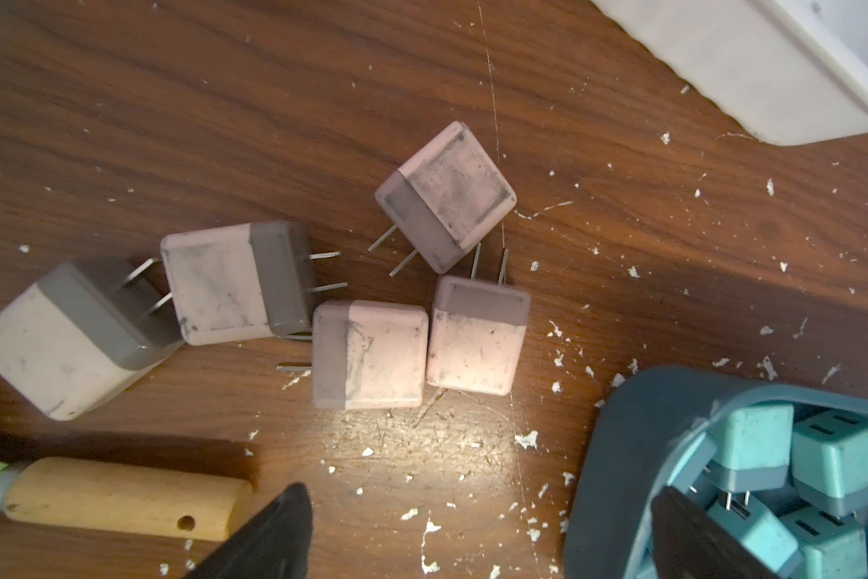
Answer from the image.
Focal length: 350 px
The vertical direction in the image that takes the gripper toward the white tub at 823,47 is up.
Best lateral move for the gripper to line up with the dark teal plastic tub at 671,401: right.
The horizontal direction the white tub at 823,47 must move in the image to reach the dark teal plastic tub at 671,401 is left.
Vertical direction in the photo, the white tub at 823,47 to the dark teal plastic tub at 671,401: down.
